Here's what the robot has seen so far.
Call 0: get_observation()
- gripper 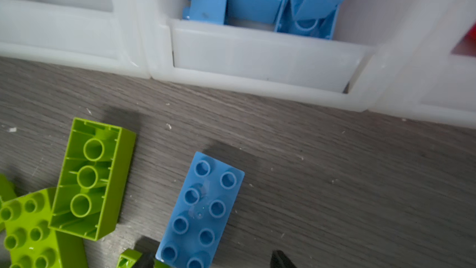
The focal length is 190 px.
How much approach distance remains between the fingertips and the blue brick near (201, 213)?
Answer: around 21 mm
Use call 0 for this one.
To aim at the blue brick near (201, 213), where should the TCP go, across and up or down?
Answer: left by 6 mm, then up by 9 mm
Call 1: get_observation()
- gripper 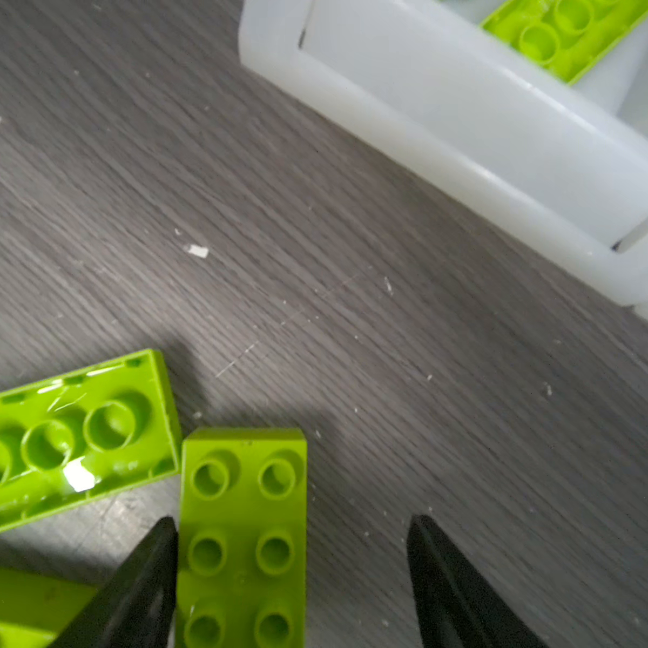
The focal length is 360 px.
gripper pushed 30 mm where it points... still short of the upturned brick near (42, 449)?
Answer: nope
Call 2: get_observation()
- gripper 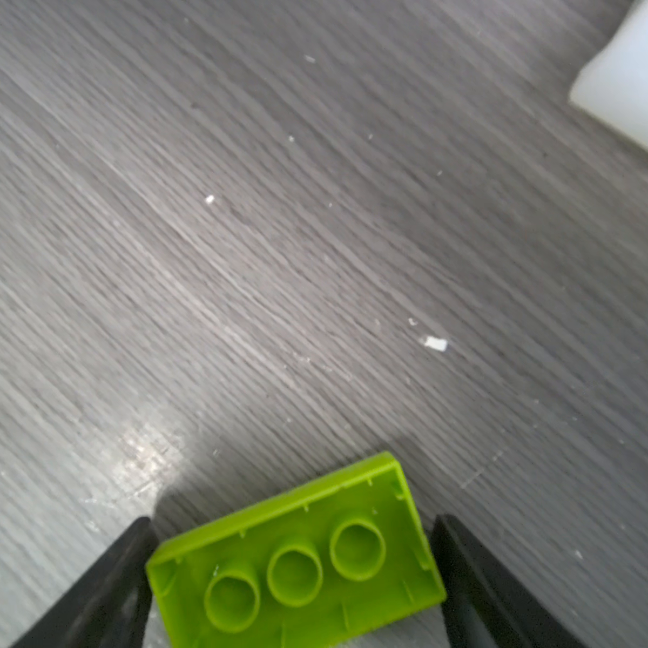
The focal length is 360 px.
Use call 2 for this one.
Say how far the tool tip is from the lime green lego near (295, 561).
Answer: around 6 mm
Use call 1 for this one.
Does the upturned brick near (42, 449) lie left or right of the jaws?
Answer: left
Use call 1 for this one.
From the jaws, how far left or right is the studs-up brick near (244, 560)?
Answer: left by 12 mm
